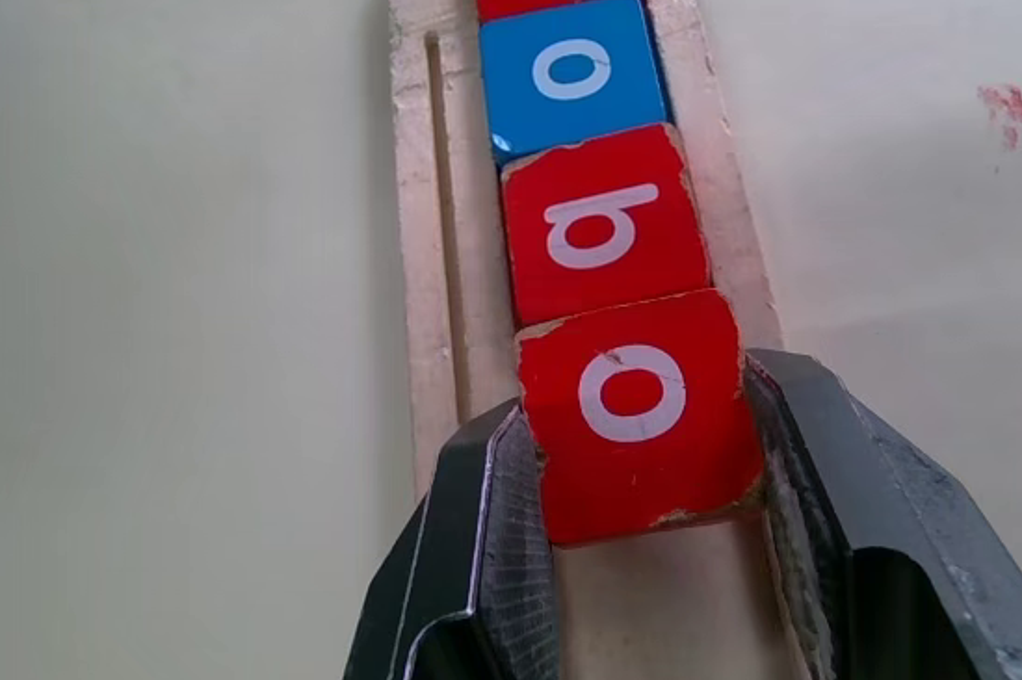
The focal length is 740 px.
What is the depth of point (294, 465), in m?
0.12
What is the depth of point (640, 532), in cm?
9.7
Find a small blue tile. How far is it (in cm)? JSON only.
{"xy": [554, 93], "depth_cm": 12.7}
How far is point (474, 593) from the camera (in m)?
0.06
